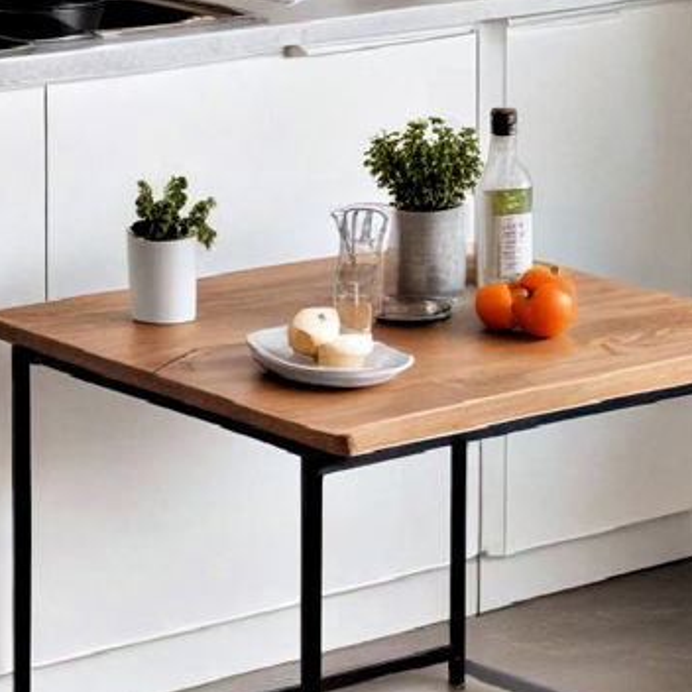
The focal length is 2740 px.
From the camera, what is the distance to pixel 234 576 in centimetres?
439

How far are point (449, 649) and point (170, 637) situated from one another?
453 mm

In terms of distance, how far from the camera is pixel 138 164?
4.15 meters

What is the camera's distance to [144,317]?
368 cm

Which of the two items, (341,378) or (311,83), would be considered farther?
(311,83)

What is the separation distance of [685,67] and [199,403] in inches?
69.2

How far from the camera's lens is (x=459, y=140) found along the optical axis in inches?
149

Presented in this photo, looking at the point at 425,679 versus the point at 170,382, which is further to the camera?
the point at 425,679

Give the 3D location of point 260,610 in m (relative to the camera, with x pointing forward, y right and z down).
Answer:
(4.45, -0.14, 0.43)

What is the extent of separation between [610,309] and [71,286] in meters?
0.84

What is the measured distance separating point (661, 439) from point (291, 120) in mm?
1073

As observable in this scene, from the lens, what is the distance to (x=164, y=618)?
433 centimetres

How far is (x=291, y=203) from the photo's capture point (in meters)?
4.36

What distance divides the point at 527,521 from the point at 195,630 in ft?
2.29

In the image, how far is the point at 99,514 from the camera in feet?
13.8

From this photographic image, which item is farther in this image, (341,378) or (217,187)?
(217,187)

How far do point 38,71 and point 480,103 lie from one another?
34.7 inches

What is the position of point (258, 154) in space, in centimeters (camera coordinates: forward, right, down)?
(430, -14, -30)

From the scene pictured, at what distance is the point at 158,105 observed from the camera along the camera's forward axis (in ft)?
13.6

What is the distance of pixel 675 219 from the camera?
4.93 metres

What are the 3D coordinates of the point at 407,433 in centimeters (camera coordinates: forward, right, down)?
(329, 7, 11)
